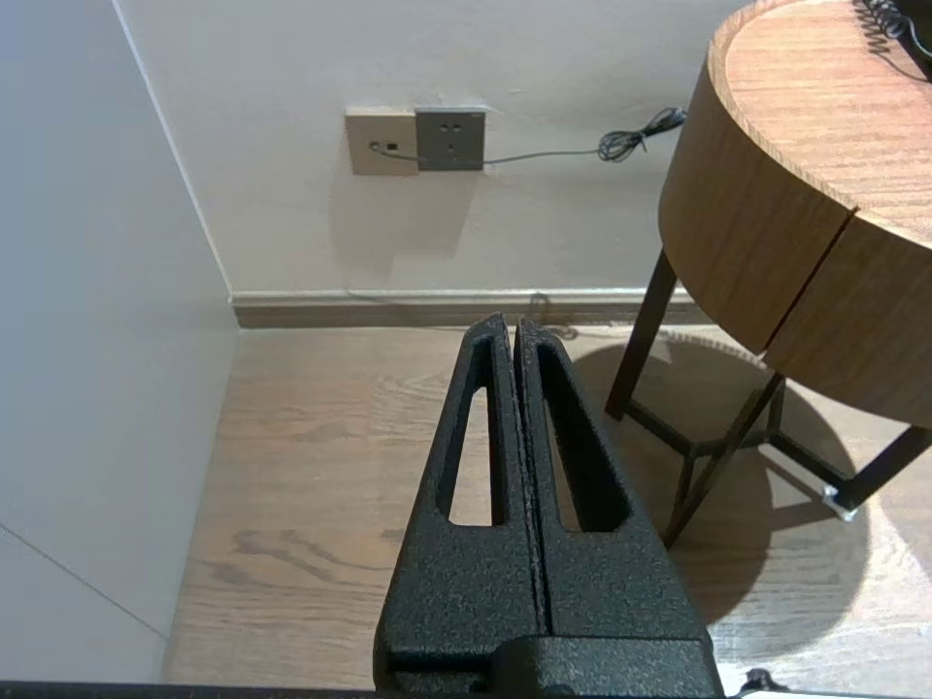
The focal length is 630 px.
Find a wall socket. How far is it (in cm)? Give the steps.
Position in the image: (449, 138)
Edges: (416, 139), (484, 139)
Size in the image = 484 - 416 = 68 px
True size ~ 8.7 cm
Distance = focal length * true size / size in the image = 630 * 8.7 / 68 = 80.6 cm
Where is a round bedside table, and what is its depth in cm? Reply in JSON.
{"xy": [856, 146], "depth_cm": 44.8}
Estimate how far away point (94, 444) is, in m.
0.65
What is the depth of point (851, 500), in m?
0.88
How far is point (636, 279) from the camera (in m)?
1.06
